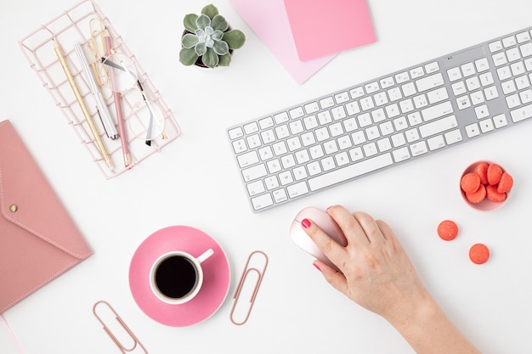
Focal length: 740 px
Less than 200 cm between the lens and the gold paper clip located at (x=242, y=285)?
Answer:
Yes.
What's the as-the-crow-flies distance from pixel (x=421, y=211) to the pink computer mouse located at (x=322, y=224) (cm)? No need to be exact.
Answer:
Just about 11 cm.
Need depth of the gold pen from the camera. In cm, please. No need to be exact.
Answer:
Estimated at 79 cm.
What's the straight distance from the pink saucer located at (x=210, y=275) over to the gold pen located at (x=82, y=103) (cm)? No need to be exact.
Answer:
Roughly 23 cm.
